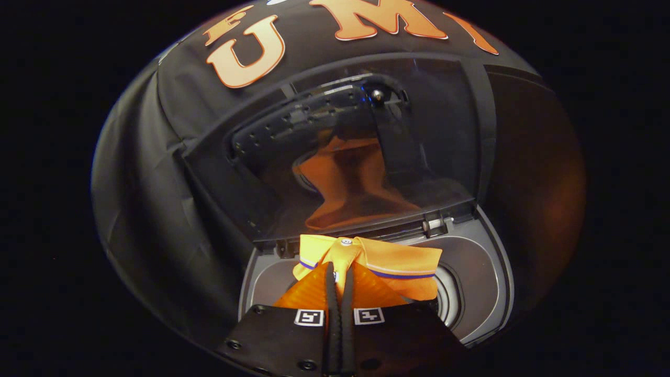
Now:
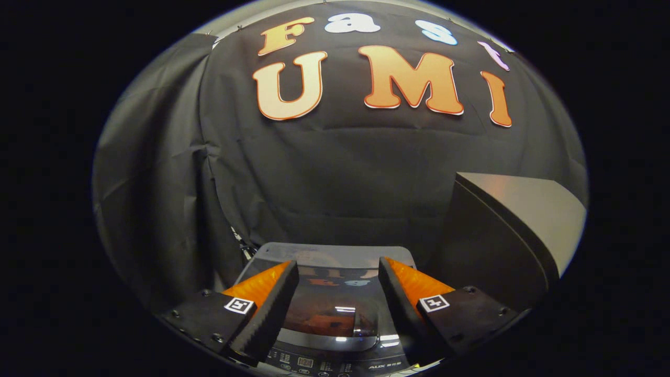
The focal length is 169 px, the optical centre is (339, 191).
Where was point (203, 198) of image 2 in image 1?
[201, 195]
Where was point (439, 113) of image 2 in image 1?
[424, 37]
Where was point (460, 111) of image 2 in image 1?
[445, 36]
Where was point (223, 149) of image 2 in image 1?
[202, 138]
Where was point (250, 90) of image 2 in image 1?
[209, 74]
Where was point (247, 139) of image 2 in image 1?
[222, 118]
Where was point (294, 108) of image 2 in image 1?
[260, 67]
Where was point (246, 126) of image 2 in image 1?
[217, 106]
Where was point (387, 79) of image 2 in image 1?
[351, 16]
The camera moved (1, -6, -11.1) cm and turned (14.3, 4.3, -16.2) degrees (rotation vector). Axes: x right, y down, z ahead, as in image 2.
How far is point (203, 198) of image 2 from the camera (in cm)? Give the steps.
Match in image 1: (201, 195)
Lens distortion: too large to triangulate
Depth ~ 57.5 cm
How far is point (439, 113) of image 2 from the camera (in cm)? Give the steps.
Match in image 1: (424, 37)
Lens distortion: too large to triangulate
Depth ~ 46.4 cm
